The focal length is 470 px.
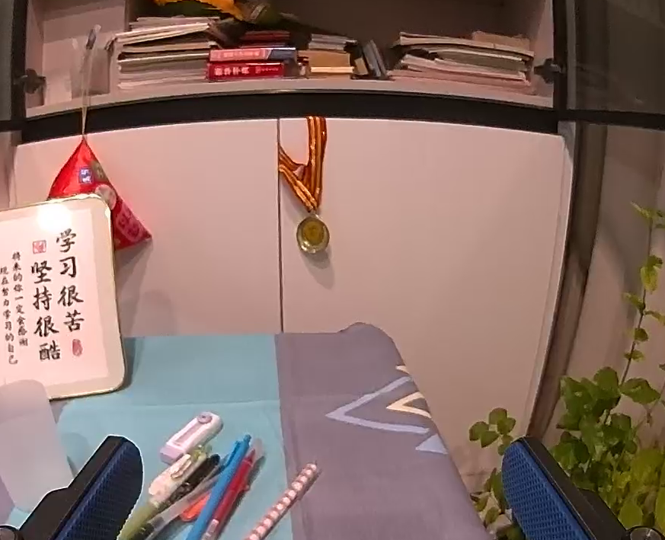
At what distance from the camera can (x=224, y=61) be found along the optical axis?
0.739 meters

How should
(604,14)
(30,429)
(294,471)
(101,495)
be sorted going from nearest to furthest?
(101,495) < (30,429) < (294,471) < (604,14)

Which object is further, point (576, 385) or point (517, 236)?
point (517, 236)

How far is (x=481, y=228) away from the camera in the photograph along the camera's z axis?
0.822m

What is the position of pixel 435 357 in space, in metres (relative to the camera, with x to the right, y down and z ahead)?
(0.202, 0.169, 0.891)

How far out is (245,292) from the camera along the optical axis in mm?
838

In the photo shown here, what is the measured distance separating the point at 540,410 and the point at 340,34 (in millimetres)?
943

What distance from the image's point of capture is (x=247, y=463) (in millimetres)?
374

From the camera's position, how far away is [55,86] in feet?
2.580

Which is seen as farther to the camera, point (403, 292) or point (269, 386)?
point (403, 292)

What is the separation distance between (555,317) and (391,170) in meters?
0.453

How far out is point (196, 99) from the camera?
760mm

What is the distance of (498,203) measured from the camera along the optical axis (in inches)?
31.90

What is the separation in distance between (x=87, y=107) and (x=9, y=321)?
452mm

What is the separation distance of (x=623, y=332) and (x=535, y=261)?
22.4 cm

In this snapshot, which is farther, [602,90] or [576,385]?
[602,90]

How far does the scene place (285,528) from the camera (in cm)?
32.6

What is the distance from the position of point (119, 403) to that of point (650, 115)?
79.7 centimetres

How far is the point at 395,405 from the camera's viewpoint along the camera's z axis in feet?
1.636

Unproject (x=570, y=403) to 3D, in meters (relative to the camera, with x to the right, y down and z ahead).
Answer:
(0.287, 0.154, 0.494)

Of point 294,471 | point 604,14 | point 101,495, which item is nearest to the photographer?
point 101,495

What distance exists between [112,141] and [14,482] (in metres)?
0.615

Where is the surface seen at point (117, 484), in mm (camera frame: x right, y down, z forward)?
(-48, 47, 89)
